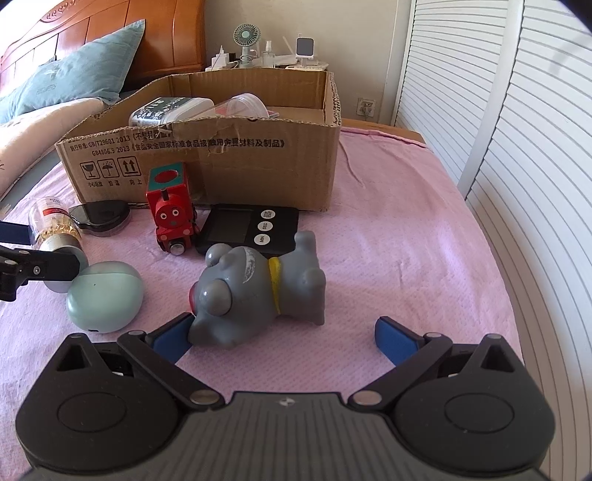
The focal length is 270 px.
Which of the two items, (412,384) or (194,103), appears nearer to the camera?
(412,384)

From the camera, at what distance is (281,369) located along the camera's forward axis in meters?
0.136

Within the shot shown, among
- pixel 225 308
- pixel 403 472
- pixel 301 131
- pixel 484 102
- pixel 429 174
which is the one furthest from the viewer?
pixel 484 102

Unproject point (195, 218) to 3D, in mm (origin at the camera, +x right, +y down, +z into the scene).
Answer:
(-71, -28, 204)

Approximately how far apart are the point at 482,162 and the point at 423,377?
1.844 ft

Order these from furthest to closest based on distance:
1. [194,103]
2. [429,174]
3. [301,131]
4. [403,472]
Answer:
[429,174] > [194,103] > [301,131] > [403,472]

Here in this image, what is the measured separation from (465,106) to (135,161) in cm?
72.7

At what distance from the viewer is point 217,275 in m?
0.130

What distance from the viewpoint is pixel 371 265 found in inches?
7.24

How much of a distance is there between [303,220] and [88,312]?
0.545 feet

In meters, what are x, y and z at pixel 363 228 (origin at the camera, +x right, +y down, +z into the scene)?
(0.060, -0.020, 0.209)

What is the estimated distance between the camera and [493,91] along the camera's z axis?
1.136 feet

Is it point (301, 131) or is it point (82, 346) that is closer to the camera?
point (82, 346)

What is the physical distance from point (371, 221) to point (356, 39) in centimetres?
115.7

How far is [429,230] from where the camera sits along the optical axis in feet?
0.692

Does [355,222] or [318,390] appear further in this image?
[355,222]

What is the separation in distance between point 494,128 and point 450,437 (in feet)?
1.872

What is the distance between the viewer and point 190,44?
0.799m

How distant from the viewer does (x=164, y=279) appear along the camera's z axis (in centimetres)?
17.4

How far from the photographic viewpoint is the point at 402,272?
180mm

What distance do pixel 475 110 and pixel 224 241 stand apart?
65.7 cm

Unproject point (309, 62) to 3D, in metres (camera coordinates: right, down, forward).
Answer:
(0.088, -0.738, 0.874)

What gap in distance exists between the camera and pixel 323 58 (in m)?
0.985
